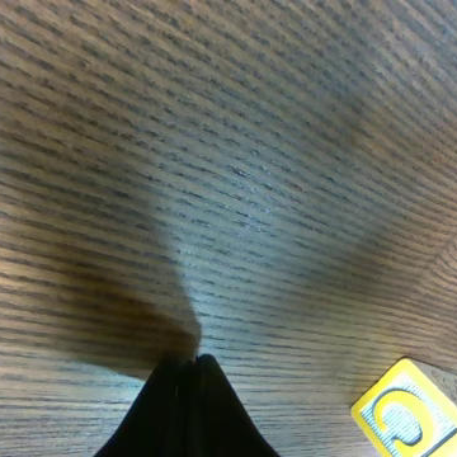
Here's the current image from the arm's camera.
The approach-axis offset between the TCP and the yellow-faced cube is 0.02 m.
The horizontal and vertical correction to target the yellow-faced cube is 0.07 m to the right and 0.04 m down.
